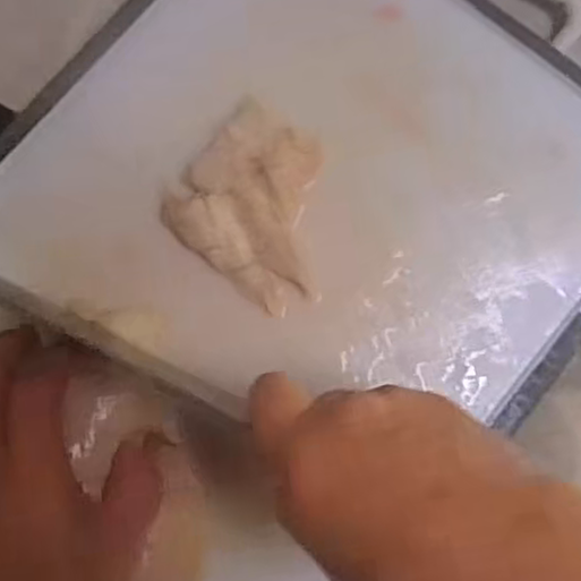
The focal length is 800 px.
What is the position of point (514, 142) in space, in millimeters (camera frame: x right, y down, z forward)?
(121, -81, 430)

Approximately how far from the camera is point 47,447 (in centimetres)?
32.6

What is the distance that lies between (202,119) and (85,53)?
74 mm

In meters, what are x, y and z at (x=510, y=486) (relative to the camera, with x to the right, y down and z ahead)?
(0.070, 0.062, 0.270)

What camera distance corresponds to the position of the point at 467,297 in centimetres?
42.3

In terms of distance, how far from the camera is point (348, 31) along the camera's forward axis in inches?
16.52

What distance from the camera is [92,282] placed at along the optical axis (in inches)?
15.88

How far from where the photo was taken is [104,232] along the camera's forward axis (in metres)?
0.41

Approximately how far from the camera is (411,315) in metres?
0.42

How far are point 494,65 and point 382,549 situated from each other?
0.889 ft

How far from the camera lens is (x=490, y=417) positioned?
0.41 meters

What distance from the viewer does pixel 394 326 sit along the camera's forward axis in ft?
1.36

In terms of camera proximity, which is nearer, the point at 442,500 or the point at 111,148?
the point at 442,500

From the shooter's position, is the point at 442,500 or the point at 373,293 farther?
the point at 373,293

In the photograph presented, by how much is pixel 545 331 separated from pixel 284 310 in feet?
0.43

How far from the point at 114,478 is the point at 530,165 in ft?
0.86

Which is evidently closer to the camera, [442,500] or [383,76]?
[442,500]

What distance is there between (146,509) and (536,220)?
24.3 centimetres

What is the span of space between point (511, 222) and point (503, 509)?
0.20 metres

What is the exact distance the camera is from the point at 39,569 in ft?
1.04

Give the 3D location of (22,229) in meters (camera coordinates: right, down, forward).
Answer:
(-0.138, -0.032, 0.403)
